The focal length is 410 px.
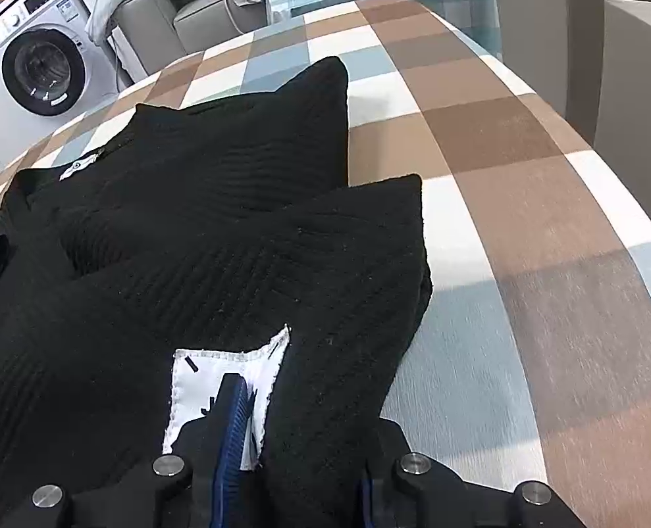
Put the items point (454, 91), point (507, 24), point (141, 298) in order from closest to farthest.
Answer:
1. point (141, 298)
2. point (454, 91)
3. point (507, 24)

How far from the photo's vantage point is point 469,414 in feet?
0.39

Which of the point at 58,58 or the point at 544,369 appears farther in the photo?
the point at 58,58

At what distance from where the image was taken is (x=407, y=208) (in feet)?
0.48

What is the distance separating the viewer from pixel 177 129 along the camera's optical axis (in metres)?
0.32

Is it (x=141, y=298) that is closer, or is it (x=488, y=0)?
(x=141, y=298)

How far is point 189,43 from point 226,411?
6.055 feet

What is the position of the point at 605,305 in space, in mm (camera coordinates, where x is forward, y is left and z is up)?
(125, -107, -13)

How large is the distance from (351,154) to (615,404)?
0.588 feet

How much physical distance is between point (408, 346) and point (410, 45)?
0.27 meters

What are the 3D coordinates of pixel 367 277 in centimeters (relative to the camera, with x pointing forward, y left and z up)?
(13.2, -1.4, -0.4)

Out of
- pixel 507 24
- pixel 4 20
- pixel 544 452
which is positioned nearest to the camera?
pixel 544 452

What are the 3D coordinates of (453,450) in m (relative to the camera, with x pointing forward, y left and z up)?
(0.114, -0.042, -0.058)

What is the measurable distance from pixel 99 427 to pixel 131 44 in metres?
1.91

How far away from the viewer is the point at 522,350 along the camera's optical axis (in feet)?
0.42

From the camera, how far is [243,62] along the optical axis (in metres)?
0.39

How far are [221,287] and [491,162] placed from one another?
0.14 m

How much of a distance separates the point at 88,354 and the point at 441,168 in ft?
0.62

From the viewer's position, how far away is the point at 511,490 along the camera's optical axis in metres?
0.10

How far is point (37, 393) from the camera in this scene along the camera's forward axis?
0.14m

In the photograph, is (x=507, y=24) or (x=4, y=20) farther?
(x=4, y=20)

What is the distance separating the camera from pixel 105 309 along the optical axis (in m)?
0.16

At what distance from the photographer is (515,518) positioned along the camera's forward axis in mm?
63
